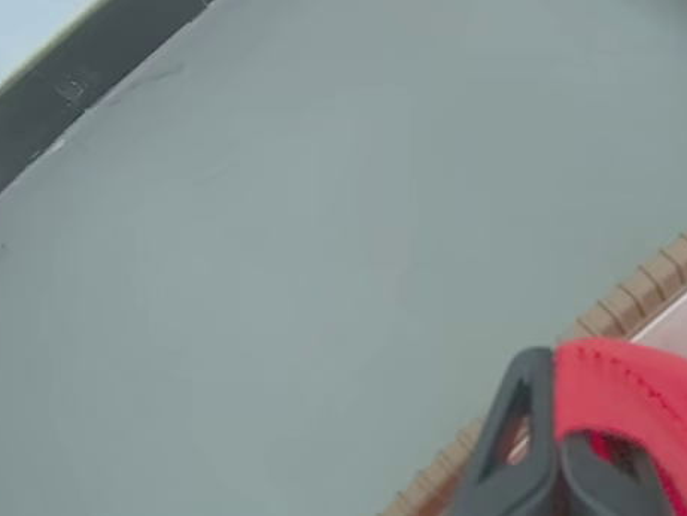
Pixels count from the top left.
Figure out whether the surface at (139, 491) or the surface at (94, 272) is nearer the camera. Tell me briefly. That's the surface at (139, 491).
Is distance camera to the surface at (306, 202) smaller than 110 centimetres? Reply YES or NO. YES.
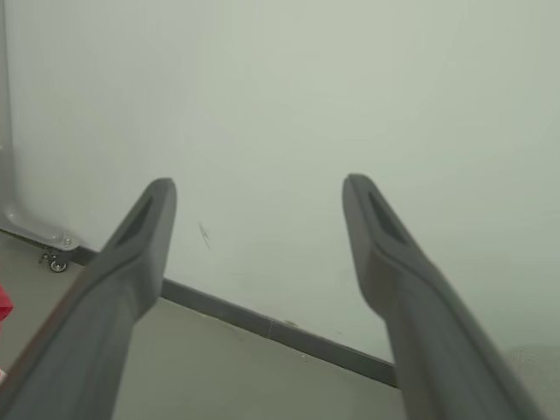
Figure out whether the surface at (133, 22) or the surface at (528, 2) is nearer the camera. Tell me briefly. That's the surface at (528, 2).
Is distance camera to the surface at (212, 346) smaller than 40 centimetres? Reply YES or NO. NO.
